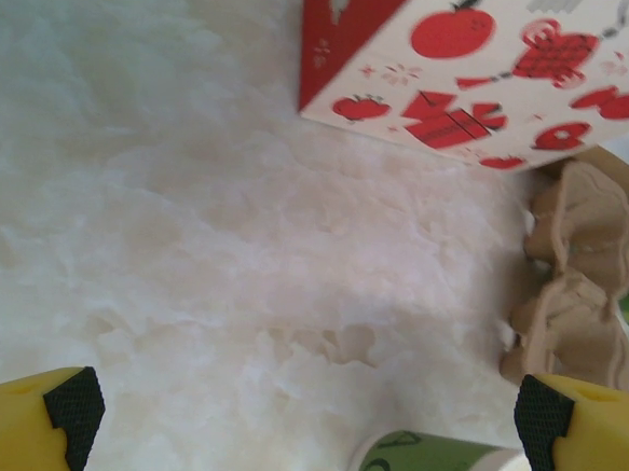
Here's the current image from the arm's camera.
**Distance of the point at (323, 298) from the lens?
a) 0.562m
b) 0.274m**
b

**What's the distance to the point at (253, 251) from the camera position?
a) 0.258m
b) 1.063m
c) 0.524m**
a

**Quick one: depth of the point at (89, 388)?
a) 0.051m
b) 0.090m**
b

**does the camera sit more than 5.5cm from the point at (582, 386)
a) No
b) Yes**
b

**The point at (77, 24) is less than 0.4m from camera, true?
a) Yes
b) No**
a

